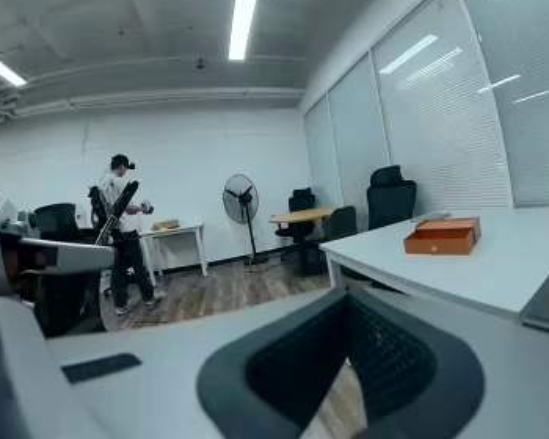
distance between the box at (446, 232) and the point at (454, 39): 1377 millimetres
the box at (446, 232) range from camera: 768 millimetres
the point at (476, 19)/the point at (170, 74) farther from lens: The point at (170, 74)
